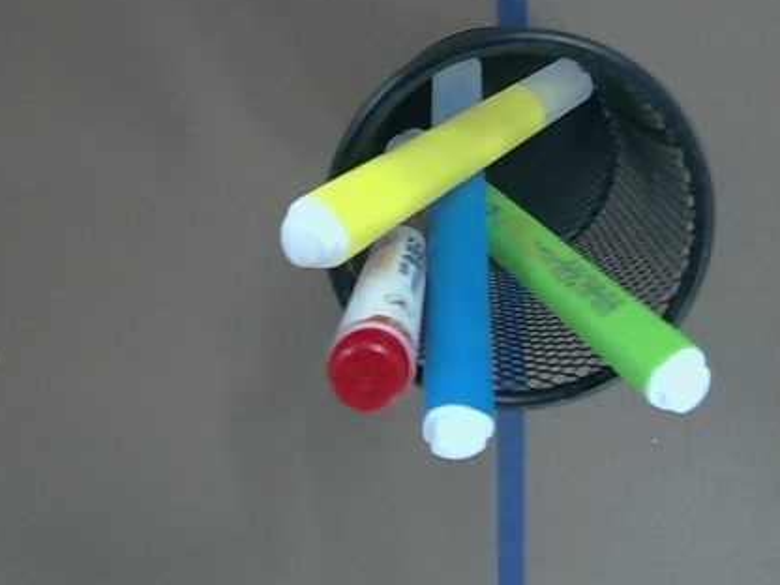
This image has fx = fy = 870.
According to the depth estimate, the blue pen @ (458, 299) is 200mm from the camera.
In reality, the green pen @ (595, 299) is 15mm wide.
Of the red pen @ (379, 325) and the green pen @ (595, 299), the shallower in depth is the red pen.
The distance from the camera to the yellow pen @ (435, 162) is 204mm.
